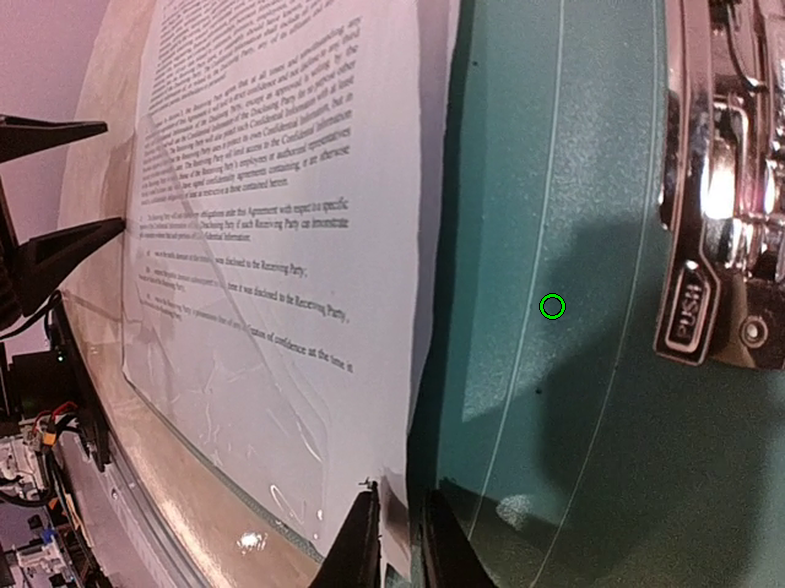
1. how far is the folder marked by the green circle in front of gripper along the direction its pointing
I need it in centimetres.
Around 0.7 centimetres forward.
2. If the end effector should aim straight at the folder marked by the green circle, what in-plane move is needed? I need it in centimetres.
Slide 3.0 centimetres to the right and 5.2 centimetres up.
